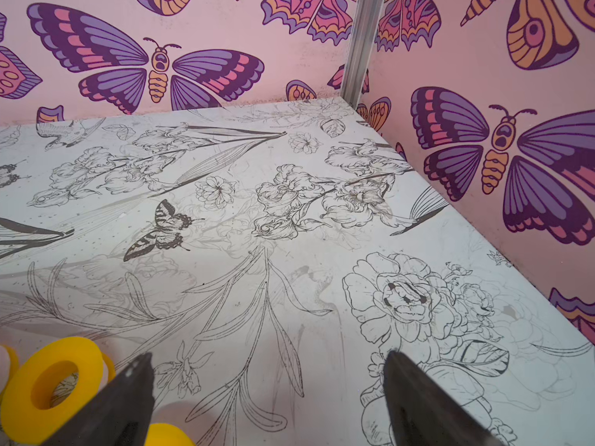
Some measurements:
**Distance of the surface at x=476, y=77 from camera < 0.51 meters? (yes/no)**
yes

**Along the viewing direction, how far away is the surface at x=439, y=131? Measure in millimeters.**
roughly 430 millimeters

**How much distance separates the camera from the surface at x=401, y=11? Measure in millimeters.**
roughly 459 millimeters

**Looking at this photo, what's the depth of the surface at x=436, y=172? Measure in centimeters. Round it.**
roughly 45 centimeters

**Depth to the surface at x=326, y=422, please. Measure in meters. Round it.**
roughly 0.19 meters

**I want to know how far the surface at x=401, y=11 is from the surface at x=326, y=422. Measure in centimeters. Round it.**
roughly 56 centimeters

